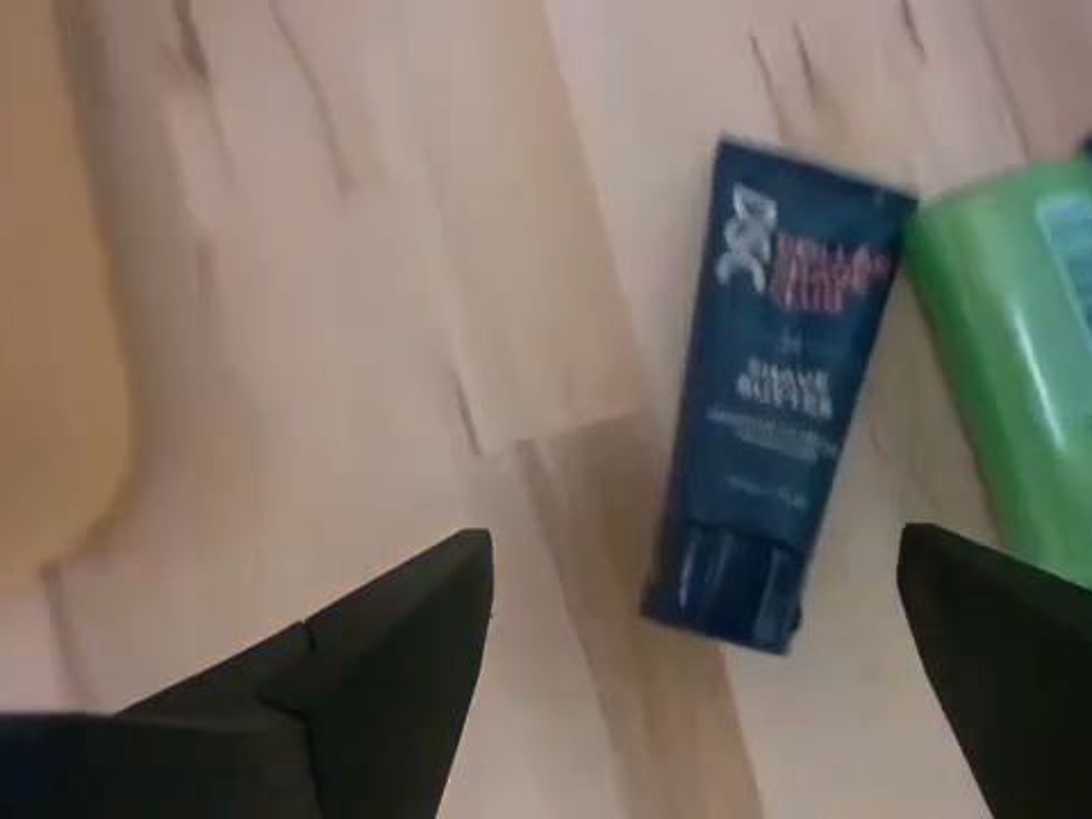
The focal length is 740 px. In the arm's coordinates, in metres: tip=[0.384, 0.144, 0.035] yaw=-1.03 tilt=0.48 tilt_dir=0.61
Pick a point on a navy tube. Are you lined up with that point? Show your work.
Navy tube: pixel (770, 387)
Spot straight below the gripper: (699, 540)
Offset right in the image ~ 0.014 m
Offset up in the image ~ 0.028 m
Image right, in the arm's axes = (cos(yaw), sin(yaw)) = (cos(-1.03), sin(-1.03)) = (0.515, -0.857)
Image up, in the arm's axes = (-sin(yaw), cos(yaw)) = (0.857, 0.515)
Move = offset right * image right + offset up * image up = 0.014 * (0.515, -0.857) + 0.028 * (0.857, 0.515) = (0.031, 0.002) m
Goal = tip + move = (0.384, 0.144) + (0.031, 0.002) = (0.415, 0.146) m
Distance to move = sqrt(0.031**2 + 0.002**2) = 0.031 m
Lined up (within 0.02 m)? 0.031 >= 0.02, so no
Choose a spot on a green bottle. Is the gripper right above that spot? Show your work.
Green bottle: pixel (1077, 387)
Spot straight below the gripper: (699, 540)
Offset right in the image ~ 0.070 m
Offset up in the image ~ 0.027 m
Image right, in the arm's axes = (cos(yaw), sin(yaw)) = (cos(-1.03), sin(-1.03)) = (0.515, -0.857)
Image up, in the arm's axes = (-sin(yaw), cos(yaw)) = (0.857, 0.515)
Move = offset right * image right + offset up * image up = 0.070 * (0.515, -0.857) + 0.027 * (0.857, 0.515) = (0.059, -0.046) m
Goal = tip + move = (0.384, 0.144) + (0.059, -0.046) = (0.443, 0.098) m
Distance to move = sqrt(0.059**2 + (-0.046)**2) = 0.075 m
Lined up (within 0.02 m)? 0.075 >= 0.02, so no
